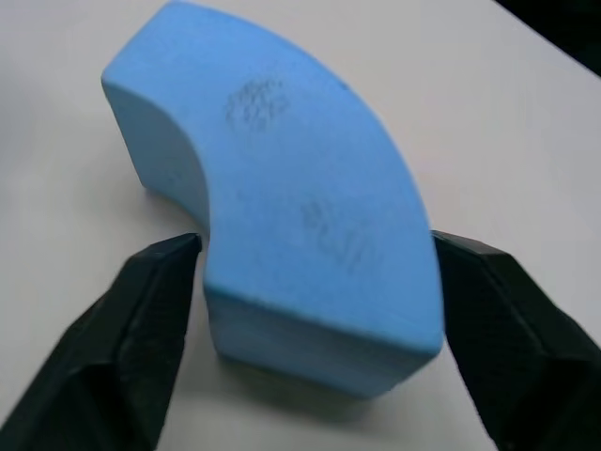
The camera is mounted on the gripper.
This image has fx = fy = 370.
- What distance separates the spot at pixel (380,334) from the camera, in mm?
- 65 mm
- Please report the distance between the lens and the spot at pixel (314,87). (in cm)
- 8.8 cm
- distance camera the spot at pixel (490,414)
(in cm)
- 6.7 cm
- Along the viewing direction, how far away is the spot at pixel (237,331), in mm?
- 78 mm
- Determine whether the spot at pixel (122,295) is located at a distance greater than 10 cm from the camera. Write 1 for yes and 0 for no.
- 0
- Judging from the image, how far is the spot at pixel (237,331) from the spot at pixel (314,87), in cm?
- 5.8 cm
